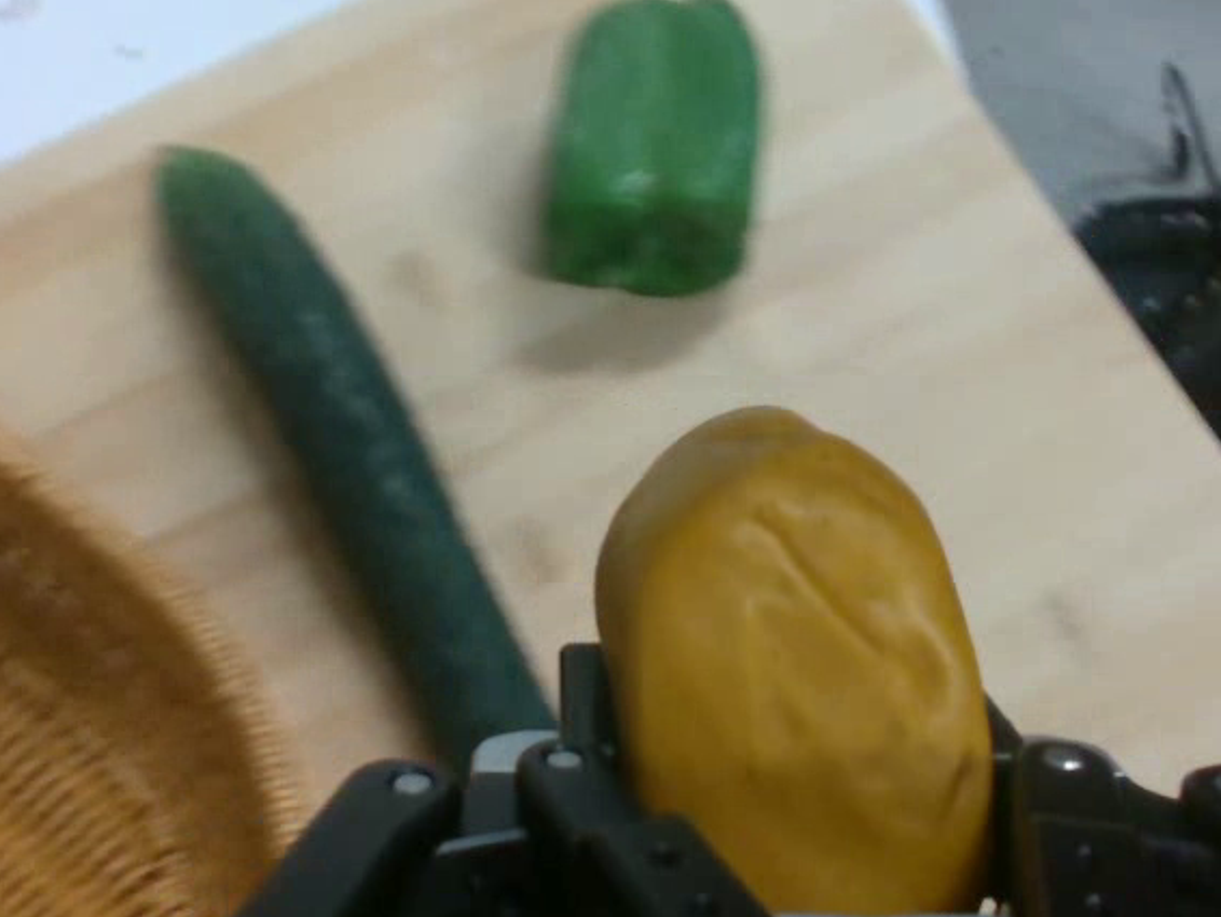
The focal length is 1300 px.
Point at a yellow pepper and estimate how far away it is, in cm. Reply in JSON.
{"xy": [799, 663], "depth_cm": 14.0}
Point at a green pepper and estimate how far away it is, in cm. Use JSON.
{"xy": [652, 139], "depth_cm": 37.5}
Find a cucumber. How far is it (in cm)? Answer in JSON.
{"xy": [357, 480], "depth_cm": 38.2}
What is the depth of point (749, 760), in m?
0.137
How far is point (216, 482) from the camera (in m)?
0.406
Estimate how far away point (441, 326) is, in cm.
42.3
